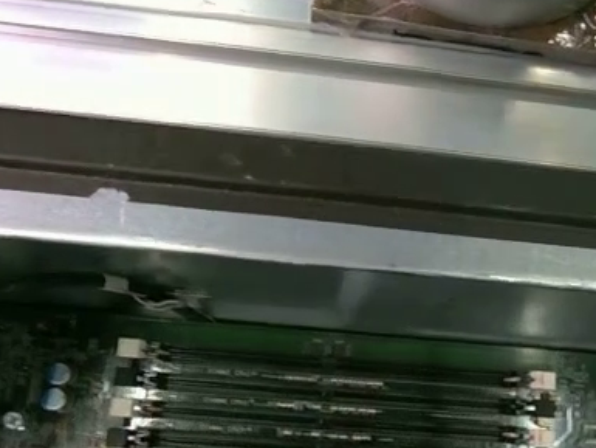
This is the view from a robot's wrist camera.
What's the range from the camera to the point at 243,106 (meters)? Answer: Somewhere near 0.288 meters.
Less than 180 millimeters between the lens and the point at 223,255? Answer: Yep
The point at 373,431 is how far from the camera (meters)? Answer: Somewhere near 0.221 meters.
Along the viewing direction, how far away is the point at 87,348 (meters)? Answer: Looks like 0.233 meters.
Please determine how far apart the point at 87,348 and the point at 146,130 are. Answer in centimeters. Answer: Straight line: 16.1 centimeters.
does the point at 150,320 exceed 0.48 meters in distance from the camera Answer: Nope
